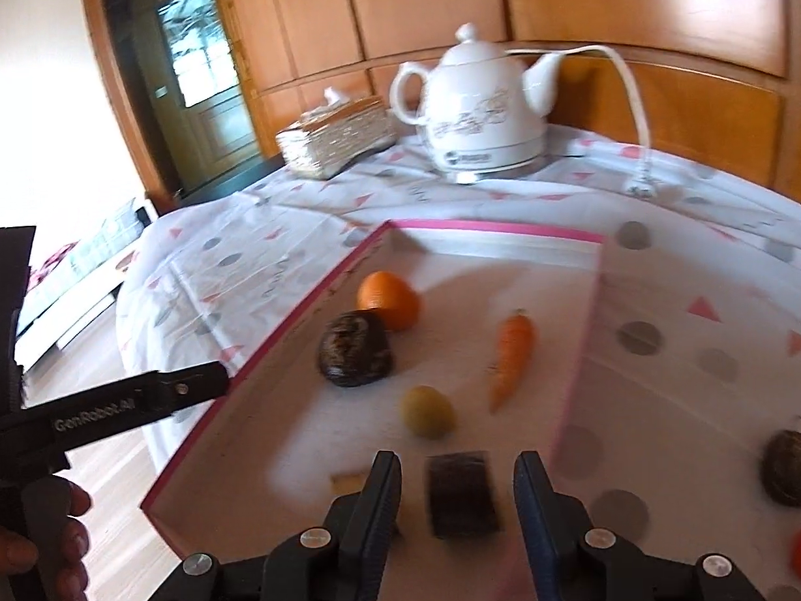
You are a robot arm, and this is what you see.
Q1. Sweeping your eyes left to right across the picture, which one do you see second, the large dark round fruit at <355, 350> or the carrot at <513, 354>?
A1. the carrot

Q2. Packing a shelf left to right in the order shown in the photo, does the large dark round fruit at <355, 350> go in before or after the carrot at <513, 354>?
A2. before

